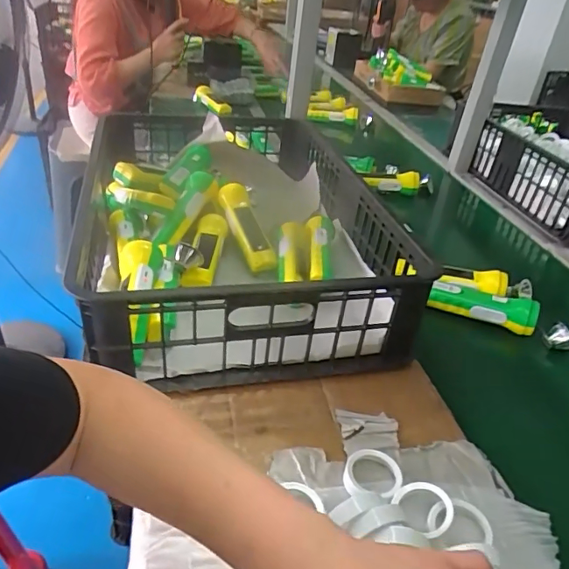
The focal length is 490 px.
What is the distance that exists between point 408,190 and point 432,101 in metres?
0.873

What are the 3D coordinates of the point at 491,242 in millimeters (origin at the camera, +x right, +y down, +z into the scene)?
(481, -98, 1131)

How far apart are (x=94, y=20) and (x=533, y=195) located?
1.253 meters

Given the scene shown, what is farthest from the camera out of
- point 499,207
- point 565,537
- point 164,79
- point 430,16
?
point 430,16

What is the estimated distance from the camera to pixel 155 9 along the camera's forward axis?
53.97 inches

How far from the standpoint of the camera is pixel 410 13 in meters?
2.240

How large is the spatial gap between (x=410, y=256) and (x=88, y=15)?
49.49 inches

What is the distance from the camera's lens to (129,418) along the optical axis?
32.7 cm

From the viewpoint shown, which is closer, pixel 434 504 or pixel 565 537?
pixel 434 504

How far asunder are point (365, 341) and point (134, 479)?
322mm

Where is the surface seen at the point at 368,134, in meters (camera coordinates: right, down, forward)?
(0.270, -0.479, 1.558)

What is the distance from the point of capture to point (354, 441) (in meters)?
0.498

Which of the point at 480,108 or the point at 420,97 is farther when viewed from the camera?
the point at 420,97

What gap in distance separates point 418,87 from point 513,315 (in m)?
1.270

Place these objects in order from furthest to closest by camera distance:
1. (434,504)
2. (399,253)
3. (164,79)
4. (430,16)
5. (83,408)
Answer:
(430,16) > (164,79) > (399,253) > (434,504) > (83,408)

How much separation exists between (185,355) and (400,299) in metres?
0.243

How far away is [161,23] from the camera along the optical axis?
4.556ft

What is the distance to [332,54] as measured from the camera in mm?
2500

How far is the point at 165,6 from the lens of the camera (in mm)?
1366

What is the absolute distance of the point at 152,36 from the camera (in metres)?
1.444

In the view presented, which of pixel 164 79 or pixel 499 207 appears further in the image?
pixel 164 79

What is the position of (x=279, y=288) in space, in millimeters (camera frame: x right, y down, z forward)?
(-5, 4, 482)

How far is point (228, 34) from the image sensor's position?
65.69 inches
